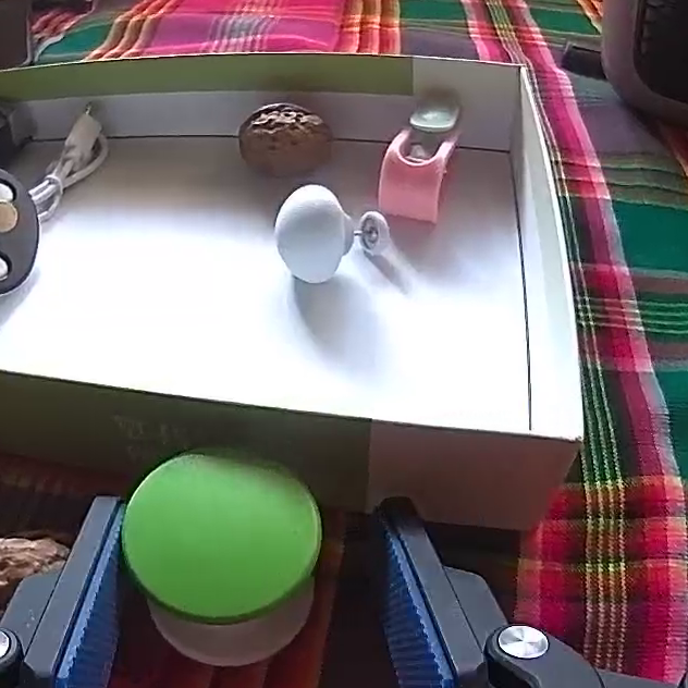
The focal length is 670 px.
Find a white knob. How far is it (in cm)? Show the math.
Location: (314, 233)
Opposite edges: (287, 197), (337, 270)
Apparent size = sqrt((337 - 287)^2 + (270 - 197)^2) = 88 px
Real size: about 2.4 cm
Depth = focal length * real size / apparent size = 670 * 2.4 / 88 = 18.3 cm
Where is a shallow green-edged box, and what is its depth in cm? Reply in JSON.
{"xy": [252, 418], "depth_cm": 11.8}
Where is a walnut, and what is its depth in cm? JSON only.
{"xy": [286, 140], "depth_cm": 20.2}
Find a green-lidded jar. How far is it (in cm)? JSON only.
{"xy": [224, 560], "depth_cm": 10.3}
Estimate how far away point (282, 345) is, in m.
0.171
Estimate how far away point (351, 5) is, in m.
0.334
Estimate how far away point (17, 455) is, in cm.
15.8
